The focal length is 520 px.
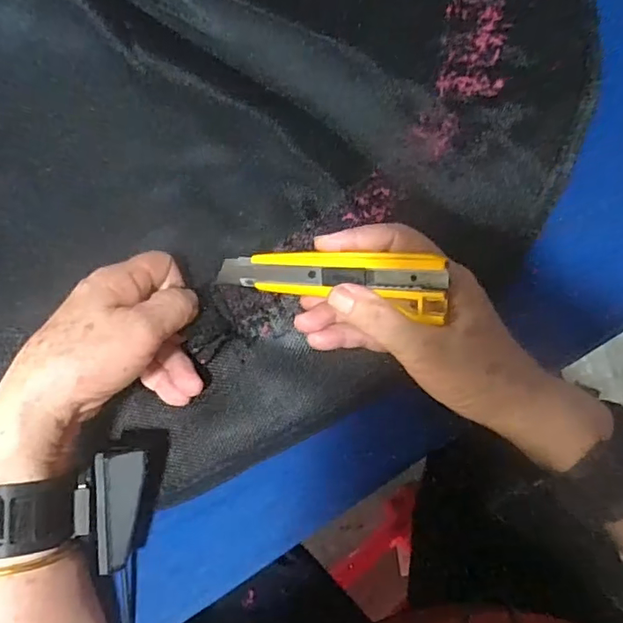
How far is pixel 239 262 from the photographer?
13.71 inches

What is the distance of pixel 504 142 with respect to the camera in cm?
40.5

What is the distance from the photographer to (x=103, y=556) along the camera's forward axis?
294mm

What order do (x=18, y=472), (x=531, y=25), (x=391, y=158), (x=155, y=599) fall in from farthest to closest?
(x=531, y=25) → (x=391, y=158) → (x=155, y=599) → (x=18, y=472)

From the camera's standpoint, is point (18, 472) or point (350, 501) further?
point (350, 501)

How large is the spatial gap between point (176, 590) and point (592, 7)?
541mm

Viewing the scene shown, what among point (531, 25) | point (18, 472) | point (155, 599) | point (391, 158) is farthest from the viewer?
point (531, 25)

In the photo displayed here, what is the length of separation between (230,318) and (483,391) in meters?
0.169

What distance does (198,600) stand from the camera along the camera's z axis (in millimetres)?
323

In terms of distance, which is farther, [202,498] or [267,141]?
[267,141]

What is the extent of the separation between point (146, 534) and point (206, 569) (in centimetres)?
4.3

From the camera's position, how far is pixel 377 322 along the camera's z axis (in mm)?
295

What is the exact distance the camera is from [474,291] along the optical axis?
0.302m

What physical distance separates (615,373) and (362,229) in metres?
0.969

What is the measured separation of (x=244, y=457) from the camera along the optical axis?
339mm

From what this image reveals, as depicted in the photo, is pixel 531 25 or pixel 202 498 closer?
pixel 202 498

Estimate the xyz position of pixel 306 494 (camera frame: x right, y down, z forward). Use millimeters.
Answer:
(-3, 120, 344)

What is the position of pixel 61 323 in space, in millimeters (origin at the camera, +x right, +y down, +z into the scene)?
(-135, 6, 283)

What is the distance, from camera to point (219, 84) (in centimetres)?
43.0

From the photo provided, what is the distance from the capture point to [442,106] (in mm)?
408

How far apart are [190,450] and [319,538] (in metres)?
0.752

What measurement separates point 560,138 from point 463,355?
0.220 metres

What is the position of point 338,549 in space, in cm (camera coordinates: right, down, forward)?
(5.1, 45.0, 99.1)
